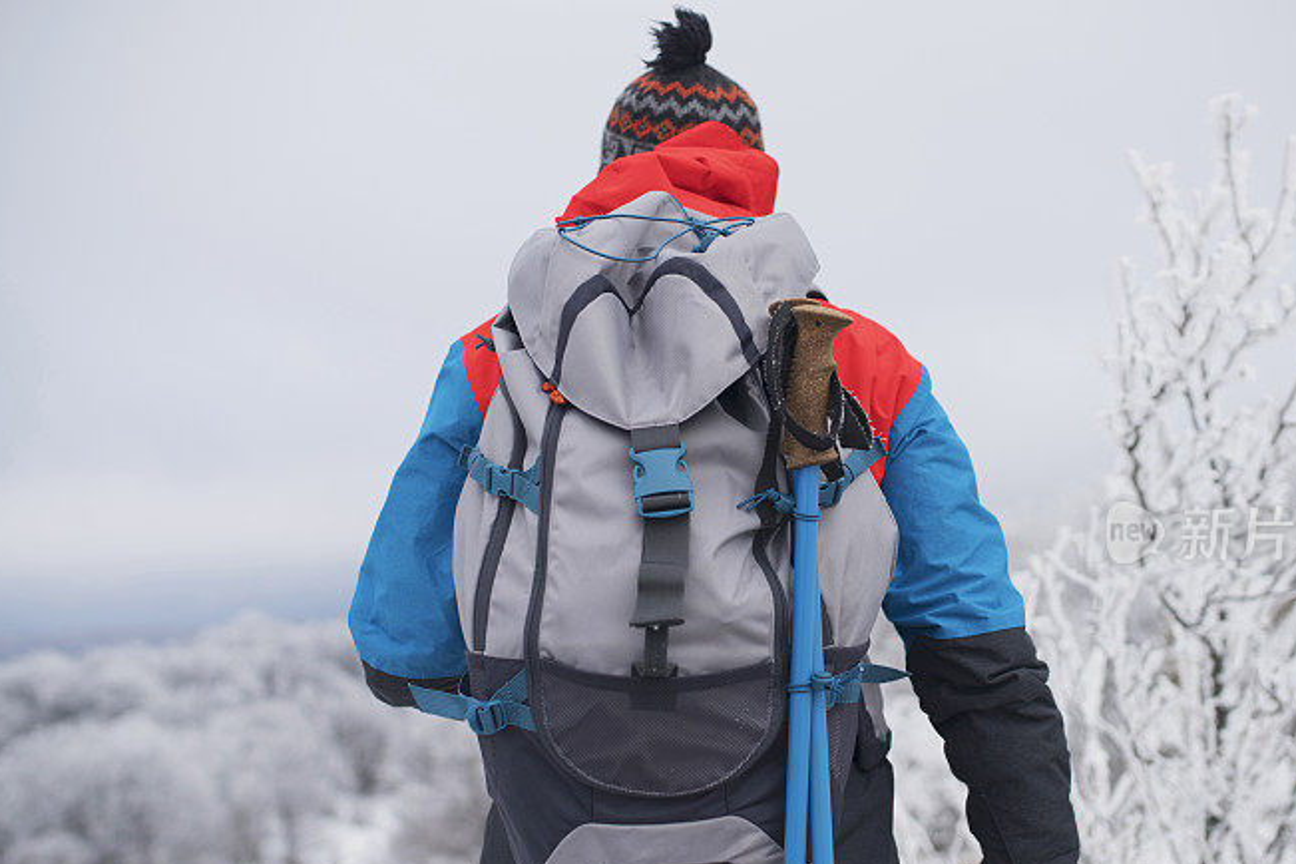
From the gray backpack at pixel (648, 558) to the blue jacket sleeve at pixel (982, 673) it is 14.1 inches.
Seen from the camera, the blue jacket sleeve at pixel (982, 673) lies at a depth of 38.5 inches.
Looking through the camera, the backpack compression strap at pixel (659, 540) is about 31.7 inches away.
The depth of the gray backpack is 31.5 inches.
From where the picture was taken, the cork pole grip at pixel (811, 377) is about 33.1 inches away.
